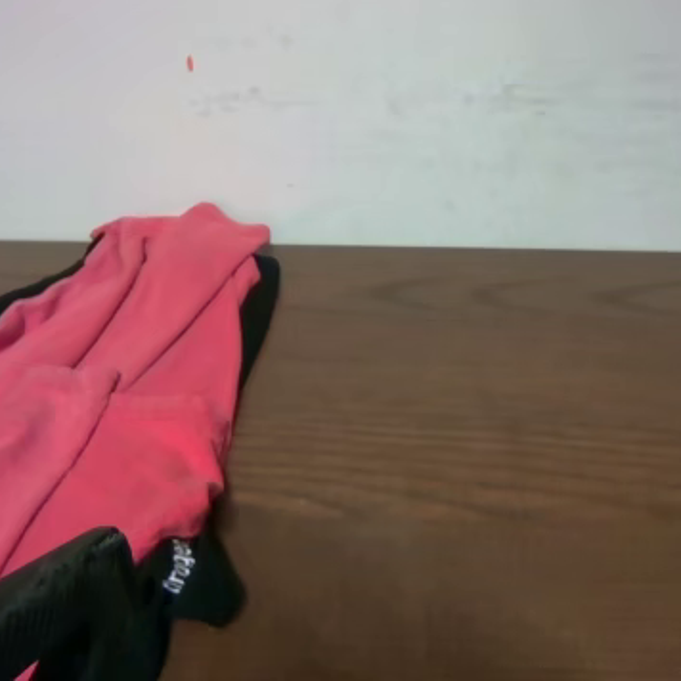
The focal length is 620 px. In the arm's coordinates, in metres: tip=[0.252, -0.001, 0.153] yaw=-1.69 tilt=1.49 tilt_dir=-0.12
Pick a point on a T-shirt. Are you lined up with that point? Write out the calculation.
T-shirt: at (39, 433)
Spot straight below the gripper: below the image
Error right in the image ≈ -0.200 m
Error up in the image ≈ 0.189 m
Image right, in the arm's axes = (cos(yaw), sin(yaw)) = (cos(-1.69), sin(-1.69)) = (-0.119, -0.993)
Image up, in the arm's axes = (-sin(yaw), cos(yaw)) = (0.993, -0.119)
Move = error right · image right + error up · image up = -0.200 · (-0.119, -0.993) + 0.189 · (0.993, -0.119) = (0.211, 0.176) m
Goal = tip + move = (0.252, -0.001) + (0.211, 0.176) = (0.463, 0.175) m
Distance to move = √(0.211² + 0.176²) = 0.275 m
Lined up (within 0.02 m)? 0.275 ≥ 0.02, so no
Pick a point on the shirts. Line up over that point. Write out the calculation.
Shirts: at (140, 408)
Spot straight below the gripper: below the image
Error right in the image ≈ -0.157 m
Error up in the image ≈ 0.216 m
Image right, in the arm's axes = (cos(yaw), sin(yaw)) = (cos(-1.69), sin(-1.69)) = (-0.119, -0.993)
Image up, in the arm's axes = (-sin(yaw), cos(yaw)) = (0.993, -0.119)
Move = error right · image right + error up · image up = -0.157 · (-0.119, -0.993) + 0.216 · (0.993, -0.119) = (0.233, 0.130) m
Goal = tip + move = (0.252, -0.001) + (0.233, 0.130) = (0.485, 0.129) m
Distance to move = √(0.233² + 0.130²) = 0.267 m
Lined up already (within 0.02 m)? 0.267 ≥ 0.02, so no
